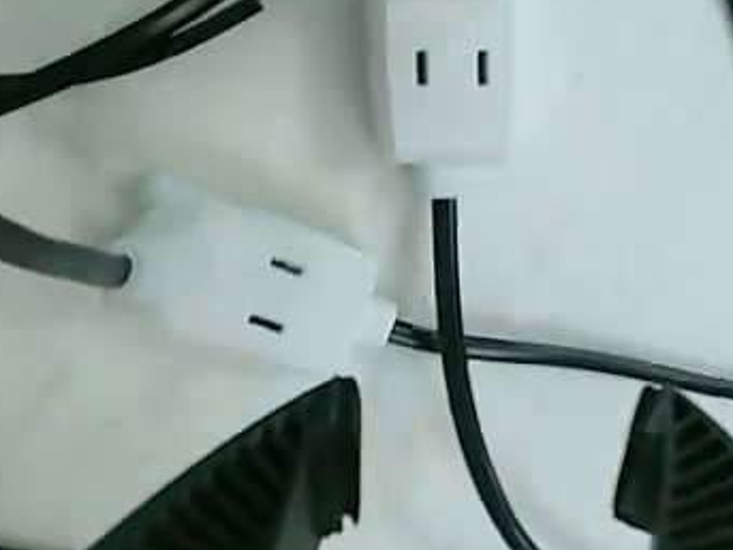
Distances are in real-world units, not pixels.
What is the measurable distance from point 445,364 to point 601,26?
8.5 cm

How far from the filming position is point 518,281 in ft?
0.73

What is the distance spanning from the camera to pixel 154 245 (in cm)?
19.8

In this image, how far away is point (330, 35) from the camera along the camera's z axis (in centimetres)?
21.1

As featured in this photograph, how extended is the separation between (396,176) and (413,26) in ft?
0.12

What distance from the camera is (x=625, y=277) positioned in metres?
0.22

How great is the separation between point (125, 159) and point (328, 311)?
0.05m

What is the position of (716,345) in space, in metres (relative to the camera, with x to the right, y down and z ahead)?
(0.085, 0.017, 0.229)

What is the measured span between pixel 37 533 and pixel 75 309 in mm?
49

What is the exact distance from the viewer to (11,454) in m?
0.21

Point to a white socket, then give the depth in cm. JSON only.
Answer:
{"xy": [445, 48], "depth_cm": 19.5}

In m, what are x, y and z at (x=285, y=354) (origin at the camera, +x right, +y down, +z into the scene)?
(-0.017, 0.016, 0.201)

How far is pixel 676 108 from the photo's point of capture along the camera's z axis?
222mm

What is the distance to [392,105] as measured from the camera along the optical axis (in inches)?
7.78

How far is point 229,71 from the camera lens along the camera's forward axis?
0.685ft
